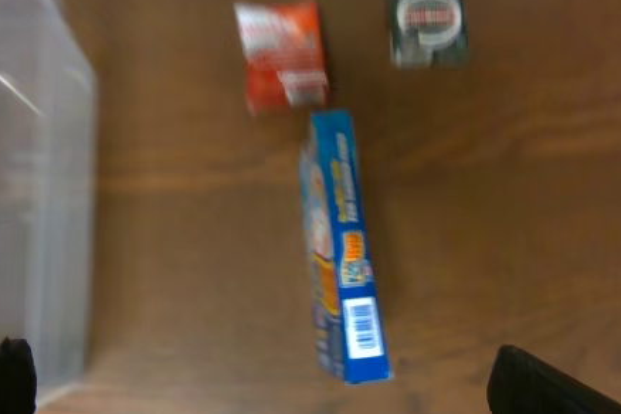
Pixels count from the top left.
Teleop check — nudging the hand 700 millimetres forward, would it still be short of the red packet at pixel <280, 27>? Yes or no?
no

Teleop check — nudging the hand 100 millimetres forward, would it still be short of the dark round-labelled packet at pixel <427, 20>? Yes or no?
yes

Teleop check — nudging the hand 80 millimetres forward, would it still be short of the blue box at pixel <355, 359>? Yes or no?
yes

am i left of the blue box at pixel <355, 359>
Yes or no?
yes

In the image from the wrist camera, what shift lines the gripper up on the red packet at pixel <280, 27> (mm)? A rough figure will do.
right 14 / up 51

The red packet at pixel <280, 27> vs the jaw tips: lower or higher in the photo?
higher

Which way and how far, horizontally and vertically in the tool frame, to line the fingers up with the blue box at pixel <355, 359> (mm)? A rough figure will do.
right 54 / down 118

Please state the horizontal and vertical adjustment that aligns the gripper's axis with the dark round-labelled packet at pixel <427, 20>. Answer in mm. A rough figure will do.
right 140 / up 57

